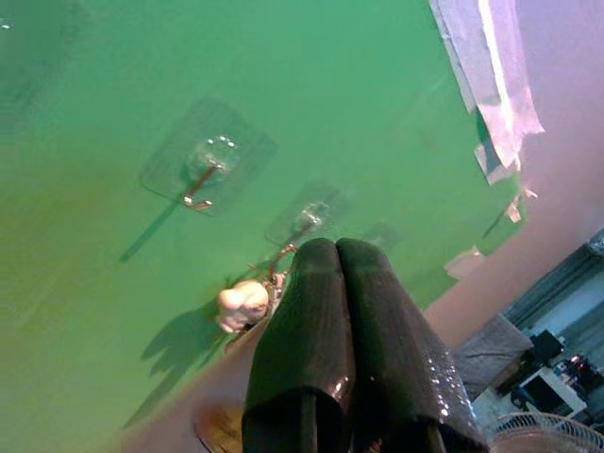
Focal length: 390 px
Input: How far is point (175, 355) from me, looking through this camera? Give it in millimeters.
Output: 248 mm
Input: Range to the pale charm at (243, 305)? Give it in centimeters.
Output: 22.6 cm
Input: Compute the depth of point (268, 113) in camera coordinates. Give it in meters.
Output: 0.157 m
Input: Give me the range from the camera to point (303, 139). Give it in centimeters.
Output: 17.6 cm
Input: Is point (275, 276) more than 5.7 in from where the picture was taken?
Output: Yep
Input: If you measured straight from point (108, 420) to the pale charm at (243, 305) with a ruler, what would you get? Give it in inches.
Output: 5.3 in
